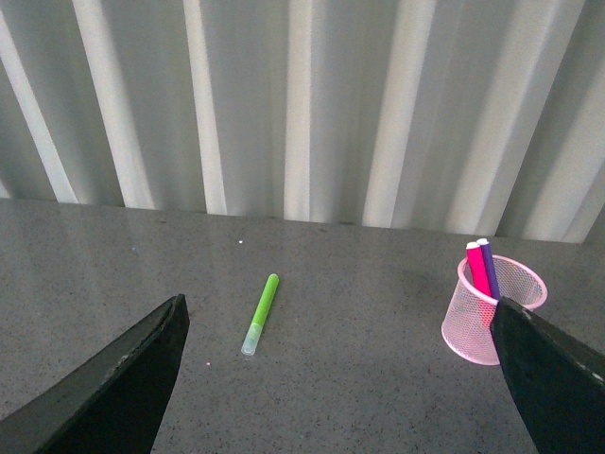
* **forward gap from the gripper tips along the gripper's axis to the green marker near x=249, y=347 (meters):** 0.230
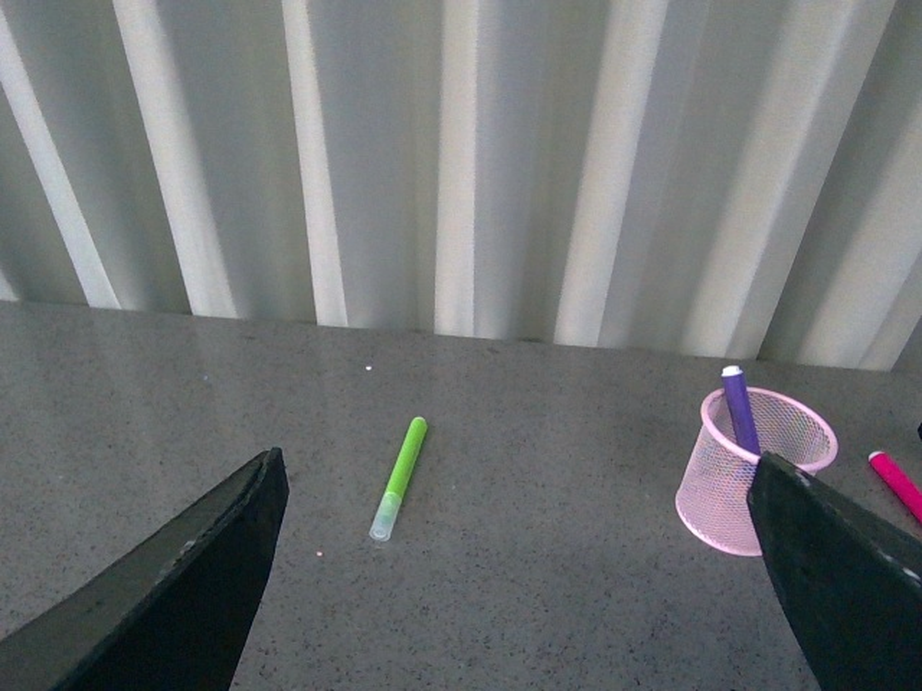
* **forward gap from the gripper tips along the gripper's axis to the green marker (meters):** 0.237
